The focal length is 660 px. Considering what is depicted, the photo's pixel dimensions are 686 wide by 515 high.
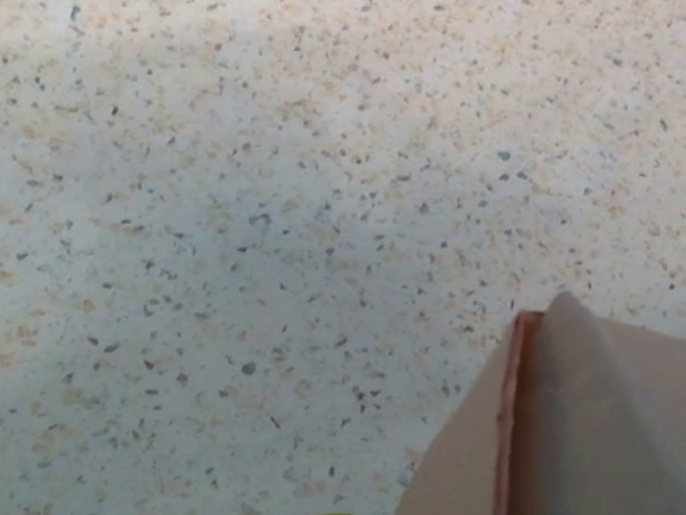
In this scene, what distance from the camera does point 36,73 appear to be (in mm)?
195

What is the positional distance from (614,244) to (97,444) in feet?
0.52

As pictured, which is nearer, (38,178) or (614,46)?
(38,178)

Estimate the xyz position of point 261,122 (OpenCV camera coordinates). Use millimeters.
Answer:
(-24, -40, 201)

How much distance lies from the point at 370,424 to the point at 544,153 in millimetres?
114

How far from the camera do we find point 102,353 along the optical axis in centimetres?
15.5

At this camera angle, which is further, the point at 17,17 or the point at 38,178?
the point at 17,17

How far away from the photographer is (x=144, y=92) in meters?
0.20

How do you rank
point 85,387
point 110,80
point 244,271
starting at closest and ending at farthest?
1. point 85,387
2. point 244,271
3. point 110,80

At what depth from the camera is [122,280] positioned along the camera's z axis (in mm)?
165

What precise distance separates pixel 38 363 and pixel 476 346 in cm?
10.7

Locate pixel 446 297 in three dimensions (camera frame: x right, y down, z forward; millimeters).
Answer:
(29, 11, 181)

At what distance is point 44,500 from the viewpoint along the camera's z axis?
0.444 feet

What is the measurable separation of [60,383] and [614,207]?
0.559ft

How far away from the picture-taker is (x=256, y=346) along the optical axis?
163mm

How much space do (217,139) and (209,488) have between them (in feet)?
0.33

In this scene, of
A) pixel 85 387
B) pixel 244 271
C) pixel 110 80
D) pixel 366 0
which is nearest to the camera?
pixel 85 387

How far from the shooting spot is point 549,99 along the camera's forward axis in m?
0.23

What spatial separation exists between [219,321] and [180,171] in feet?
0.15

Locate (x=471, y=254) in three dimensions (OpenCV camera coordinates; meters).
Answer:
(0.037, -0.001, 0.190)

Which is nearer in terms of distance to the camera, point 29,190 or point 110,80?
point 29,190

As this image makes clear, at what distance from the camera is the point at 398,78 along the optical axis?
0.732 feet

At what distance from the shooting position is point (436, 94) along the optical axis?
8.79 inches
